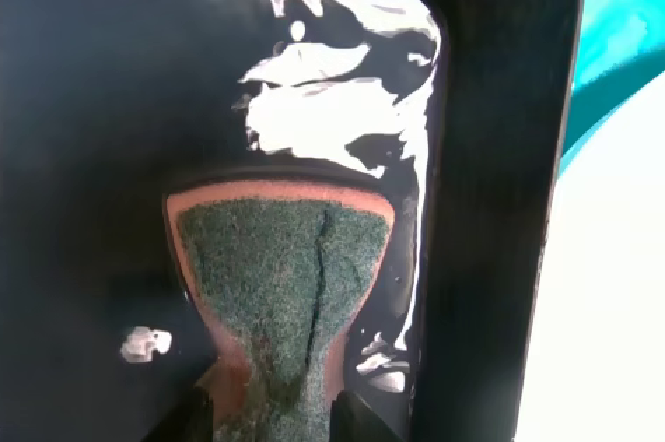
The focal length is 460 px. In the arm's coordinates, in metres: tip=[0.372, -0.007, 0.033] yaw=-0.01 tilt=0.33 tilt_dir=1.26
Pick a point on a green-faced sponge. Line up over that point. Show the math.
Green-faced sponge: at (279, 293)
Spot straight below the gripper: (269, 410)
Error right in the picture ~ 0.002 m
Error up in the picture ~ 0.027 m
Picture right, in the arm's axes = (cos(yaw), sin(yaw)) = (cos(-0.01), sin(-0.01)) = (1.000, -0.010)
Picture up, in the arm's axes = (-sin(yaw), cos(yaw)) = (0.010, 1.000)
Move = error right * picture right + error up * picture up = 0.002 * (1.000, -0.010) + 0.027 * (0.010, 1.000) = (0.002, 0.027) m
Goal = tip + move = (0.372, -0.007) + (0.002, 0.027) = (0.374, 0.020) m
Distance to move = sqrt(0.002**2 + 0.027**2) = 0.027 m
Lined up before the move (within 0.02 m)? 0.027 >= 0.02, so no
